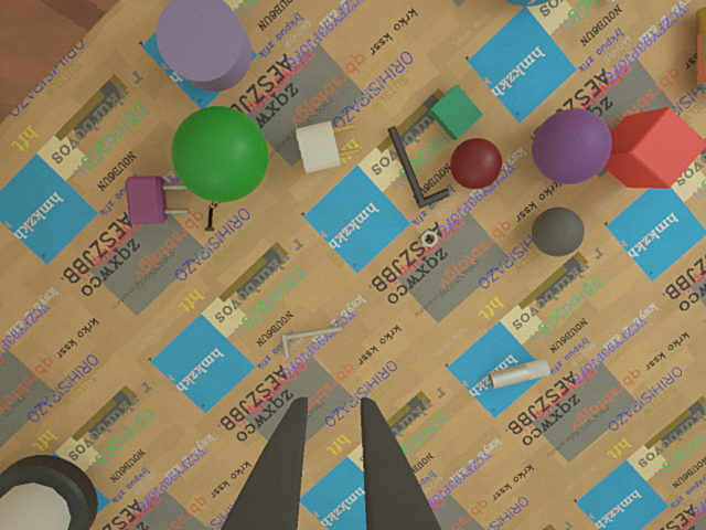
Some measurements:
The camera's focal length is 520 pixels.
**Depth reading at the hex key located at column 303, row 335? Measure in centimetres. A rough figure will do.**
44 cm

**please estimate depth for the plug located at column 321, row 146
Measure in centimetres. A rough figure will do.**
40 cm

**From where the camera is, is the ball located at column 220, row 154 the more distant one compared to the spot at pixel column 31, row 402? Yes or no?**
no

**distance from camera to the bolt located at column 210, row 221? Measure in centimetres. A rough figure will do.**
42 cm

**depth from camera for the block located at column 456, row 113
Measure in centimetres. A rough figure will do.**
40 cm

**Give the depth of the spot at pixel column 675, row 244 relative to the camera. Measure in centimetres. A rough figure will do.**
44 cm

